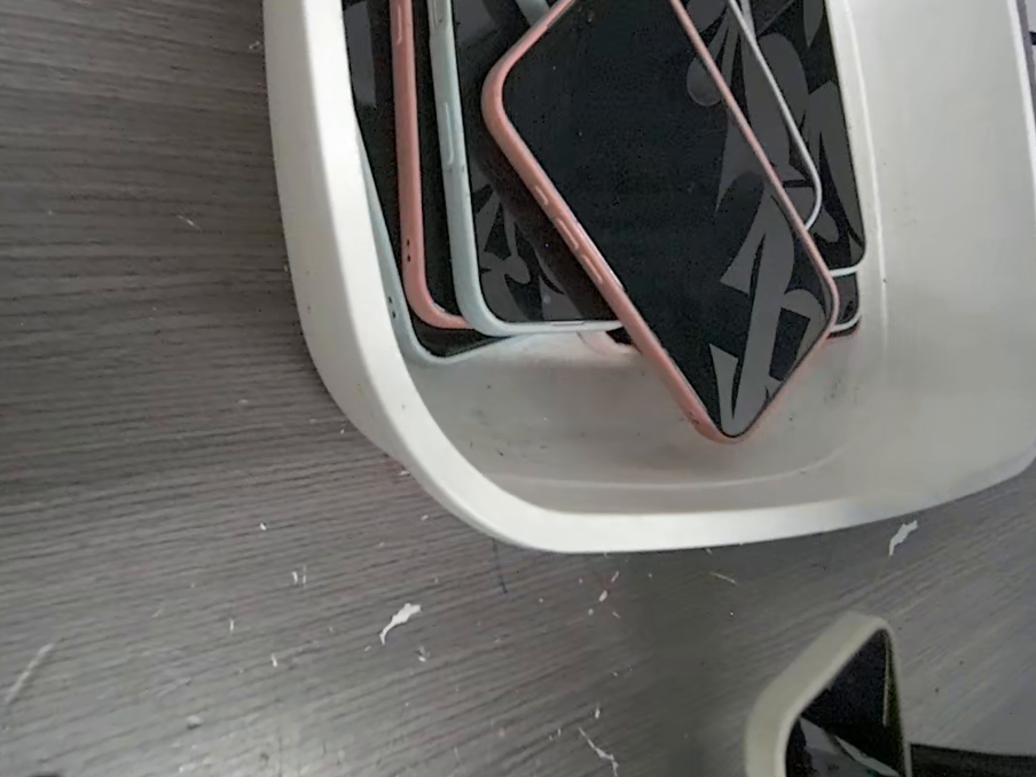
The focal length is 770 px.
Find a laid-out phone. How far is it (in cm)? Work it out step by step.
Position in the image: (619, 123)
Edge pixels: (550, 12), (795, 372)
Size in pixels = √((795 - 550)² + (372 - 12)²) = 435 px
Actual size ≈ 14.4 cm
Distance from the camera = focal length · actual size / size in pixels = 770 · 14.4 / 435 = 25.5 cm
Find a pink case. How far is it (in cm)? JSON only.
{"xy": [496, 114], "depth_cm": 22.5}
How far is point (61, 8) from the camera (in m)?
0.20
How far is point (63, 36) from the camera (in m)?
0.20
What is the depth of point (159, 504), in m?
0.20
